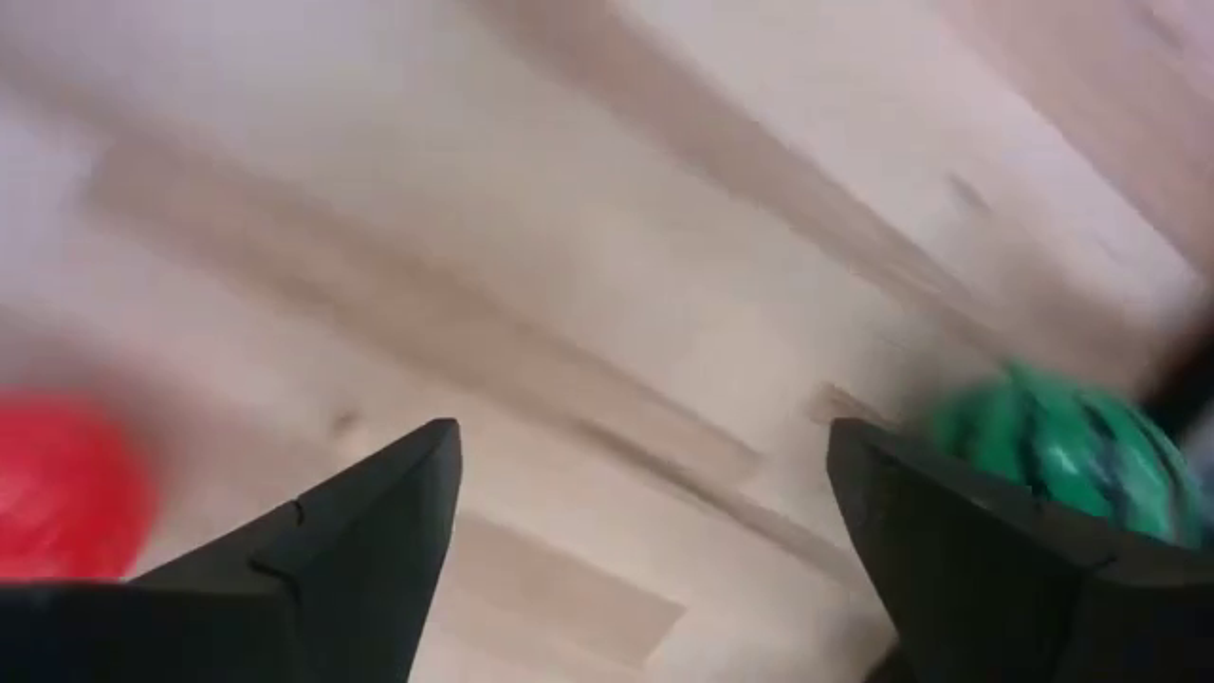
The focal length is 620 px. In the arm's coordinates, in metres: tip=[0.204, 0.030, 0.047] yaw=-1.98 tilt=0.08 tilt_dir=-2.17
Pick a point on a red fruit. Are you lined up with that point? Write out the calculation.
Red fruit: at (69, 486)
Where the gripper would land: (625, 327)
Error right in the image ≈ -0.120 m
Error up in the image ≈ -0.018 m
Image right, in the arm's axes = (cos(yaw), sin(yaw)) = (cos(-1.98), sin(-1.98)) = (-0.398, -0.917)
Image up, in the arm's axes = (-sin(yaw), cos(yaw)) = (0.917, -0.398)
Move = error right × image right + error up × image up = -0.120 × (-0.398, -0.917) + (-0.018) × (0.917, -0.398) = (0.031, 0.117) m
New position = tip + move = (0.204, 0.030) + (0.031, 0.117) = (0.235, 0.147) m
Distance to move = √(0.031² + 0.117²) = 0.121 m
Lined up (within 0.02 m)? 0.121 ≥ 0.02, so no
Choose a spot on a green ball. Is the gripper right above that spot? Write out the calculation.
Green ball: at (1034, 441)
Where the gripper would land: (625, 327)
Error right in the image ≈ 0.097 m
Error up in the image ≈ -0.019 m
Image right, in the arm's axes = (cos(yaw), sin(yaw)) = (cos(-1.98), sin(-1.98)) = (-0.398, -0.917)
Image up, in the arm's axes = (-sin(yaw), cos(yaw)) = (0.917, -0.398)
Move = error right × image right + error up × image up = 0.097 × (-0.398, -0.917) + (-0.019) × (0.917, -0.398) = (-0.056, -0.081) m
New position = tip + move = (0.204, 0.030) + (-0.056, -0.081) = (0.148, -0.051) m
Distance to move = √((-0.056)² + (-0.081)²) = 0.098 m
Lined up (within 0.02 m)? 0.098 ≥ 0.02, so no
